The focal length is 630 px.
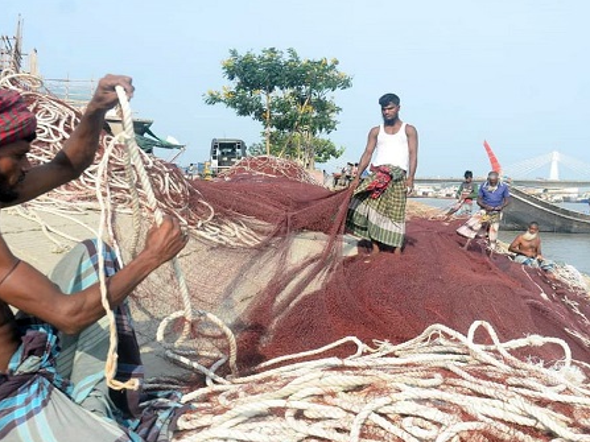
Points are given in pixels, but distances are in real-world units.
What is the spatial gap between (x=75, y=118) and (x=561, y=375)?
20.1 ft

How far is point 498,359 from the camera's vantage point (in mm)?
2449

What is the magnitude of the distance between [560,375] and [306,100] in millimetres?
19281

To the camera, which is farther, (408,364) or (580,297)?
(580,297)

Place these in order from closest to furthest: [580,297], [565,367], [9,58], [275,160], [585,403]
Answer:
[585,403] → [565,367] → [580,297] → [275,160] → [9,58]

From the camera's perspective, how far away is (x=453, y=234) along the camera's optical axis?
19.0 ft

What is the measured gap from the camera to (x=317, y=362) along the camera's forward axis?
254 centimetres

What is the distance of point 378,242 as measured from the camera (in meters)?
5.00

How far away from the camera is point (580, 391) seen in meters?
2.11

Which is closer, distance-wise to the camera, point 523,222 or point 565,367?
point 565,367

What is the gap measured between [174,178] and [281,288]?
321 cm

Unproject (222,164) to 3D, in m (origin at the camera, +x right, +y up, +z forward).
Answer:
(-2.09, 1.64, 18.68)

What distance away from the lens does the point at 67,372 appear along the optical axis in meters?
2.19

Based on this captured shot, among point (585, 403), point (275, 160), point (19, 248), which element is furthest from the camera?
point (275, 160)

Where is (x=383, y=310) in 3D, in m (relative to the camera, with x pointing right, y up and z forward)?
(0.47, -0.48, 3.31)

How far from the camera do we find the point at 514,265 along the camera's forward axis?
5881mm

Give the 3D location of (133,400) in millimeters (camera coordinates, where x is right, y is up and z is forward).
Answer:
(-545, -612, 2173)

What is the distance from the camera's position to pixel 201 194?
6.31 metres

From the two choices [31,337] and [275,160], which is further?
[275,160]

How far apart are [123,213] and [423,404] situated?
3.62 meters

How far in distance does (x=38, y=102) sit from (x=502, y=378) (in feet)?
20.7

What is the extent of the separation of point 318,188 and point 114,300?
149 inches

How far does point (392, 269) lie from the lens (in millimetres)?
3945
